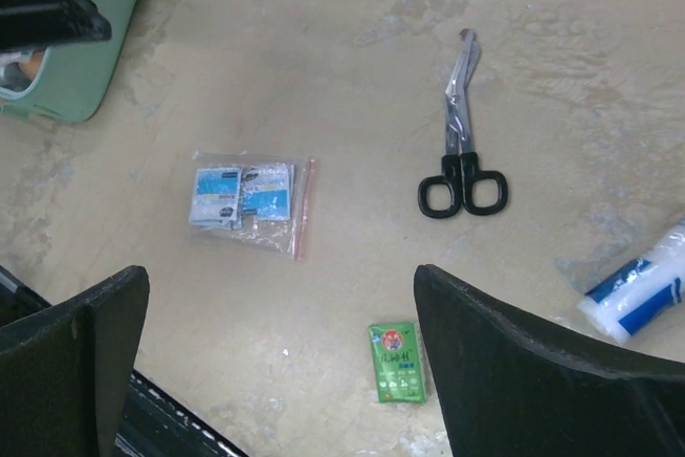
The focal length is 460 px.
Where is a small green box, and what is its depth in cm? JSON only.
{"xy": [399, 361], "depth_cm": 32.8}
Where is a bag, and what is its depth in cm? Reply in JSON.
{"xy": [246, 197], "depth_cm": 41.2}
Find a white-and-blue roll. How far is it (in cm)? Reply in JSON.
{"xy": [654, 276], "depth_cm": 26.0}
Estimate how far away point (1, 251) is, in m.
0.582
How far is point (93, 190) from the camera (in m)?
0.517
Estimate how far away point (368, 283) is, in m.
0.364
